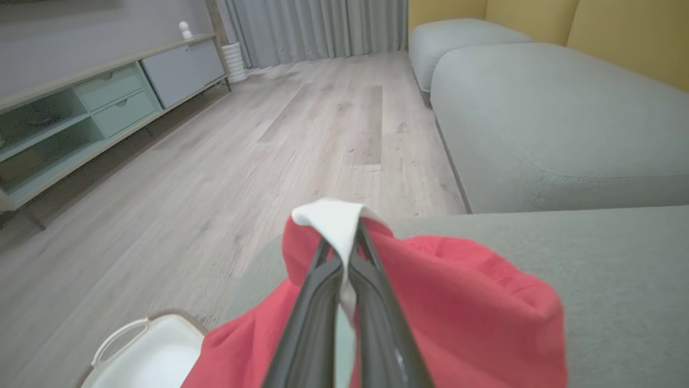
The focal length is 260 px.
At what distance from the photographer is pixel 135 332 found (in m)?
0.559

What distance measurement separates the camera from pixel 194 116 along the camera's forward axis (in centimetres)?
211.3

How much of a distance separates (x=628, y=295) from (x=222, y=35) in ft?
11.072

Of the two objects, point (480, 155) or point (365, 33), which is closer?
point (480, 155)

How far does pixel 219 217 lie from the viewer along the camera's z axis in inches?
40.99

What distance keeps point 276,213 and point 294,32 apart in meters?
3.002

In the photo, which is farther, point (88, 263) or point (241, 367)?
point (88, 263)

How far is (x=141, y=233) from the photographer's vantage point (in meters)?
1.030

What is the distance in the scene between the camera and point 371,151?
50.77 inches

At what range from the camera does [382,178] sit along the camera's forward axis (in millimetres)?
1110

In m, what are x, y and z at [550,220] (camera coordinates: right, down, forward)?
(0.268, 0.019, 0.336)

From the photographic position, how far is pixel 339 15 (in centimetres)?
297.1

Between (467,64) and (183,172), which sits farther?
(183,172)

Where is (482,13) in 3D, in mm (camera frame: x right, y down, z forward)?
(1119, -1570, 2084)

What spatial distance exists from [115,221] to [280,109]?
125.8 centimetres

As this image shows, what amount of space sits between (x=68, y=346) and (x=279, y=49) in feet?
11.422

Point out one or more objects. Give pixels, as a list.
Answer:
- red fabric garment [457,302]

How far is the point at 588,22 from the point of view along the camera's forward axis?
103.9cm
